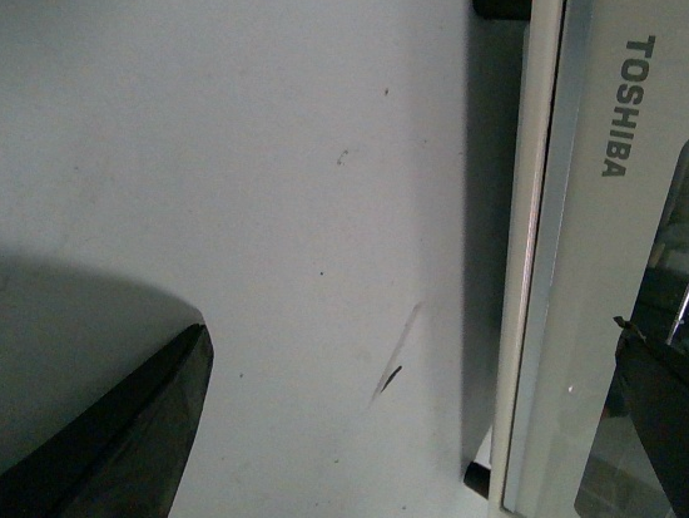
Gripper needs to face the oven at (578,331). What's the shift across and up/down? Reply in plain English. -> To aim the arm at the oven at (578,331), jog it 6.6 cm right and 4.7 cm down.
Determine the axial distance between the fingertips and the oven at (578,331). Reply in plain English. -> Measured along the approach axis, the fingertips are short of the oven at (578,331) by 5.1 cm.
